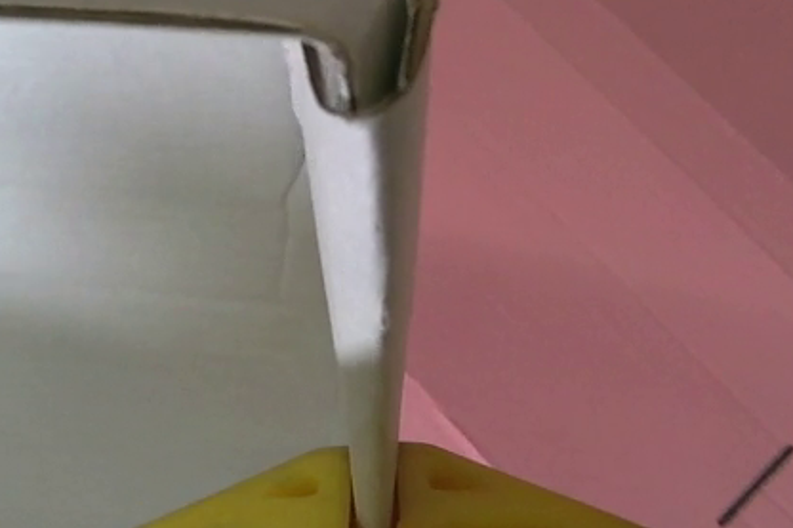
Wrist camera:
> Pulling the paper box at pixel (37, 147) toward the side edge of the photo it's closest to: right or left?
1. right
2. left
2.
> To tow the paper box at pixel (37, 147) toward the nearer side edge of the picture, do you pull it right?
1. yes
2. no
2.
